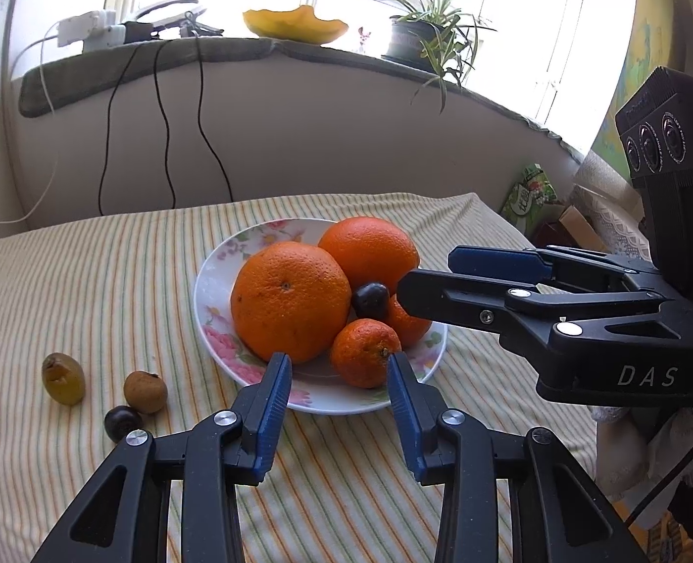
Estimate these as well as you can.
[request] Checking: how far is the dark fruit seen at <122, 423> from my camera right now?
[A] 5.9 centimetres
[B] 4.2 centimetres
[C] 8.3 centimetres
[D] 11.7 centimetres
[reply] D
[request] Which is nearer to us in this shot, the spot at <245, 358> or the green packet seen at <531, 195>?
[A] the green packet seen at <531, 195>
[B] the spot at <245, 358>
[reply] B
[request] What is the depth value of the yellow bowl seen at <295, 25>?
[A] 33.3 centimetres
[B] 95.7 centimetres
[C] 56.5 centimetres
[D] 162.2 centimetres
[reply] A
